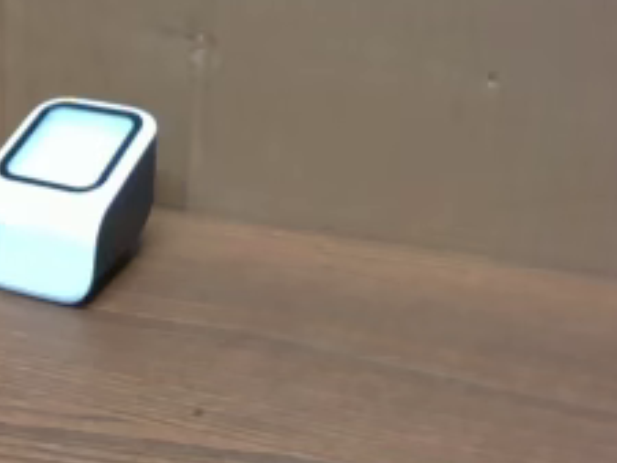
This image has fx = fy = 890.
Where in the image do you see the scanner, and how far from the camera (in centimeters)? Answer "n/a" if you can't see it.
(x=61, y=198), 50.4cm
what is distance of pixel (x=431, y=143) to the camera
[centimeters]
62.5cm
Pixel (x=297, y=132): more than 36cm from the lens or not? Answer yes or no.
yes
